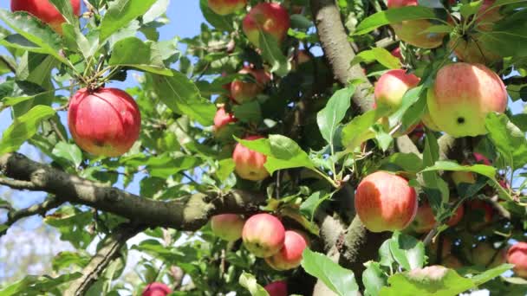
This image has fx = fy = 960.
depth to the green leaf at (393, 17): 95.0 cm.
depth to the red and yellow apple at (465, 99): 91.0 cm.
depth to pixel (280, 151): 97.5 cm.
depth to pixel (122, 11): 95.0 cm.
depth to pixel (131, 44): 96.2 cm.
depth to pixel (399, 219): 102.7 cm.
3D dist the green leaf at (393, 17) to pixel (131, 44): 26.2 cm.
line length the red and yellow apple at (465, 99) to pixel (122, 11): 34.4 cm.
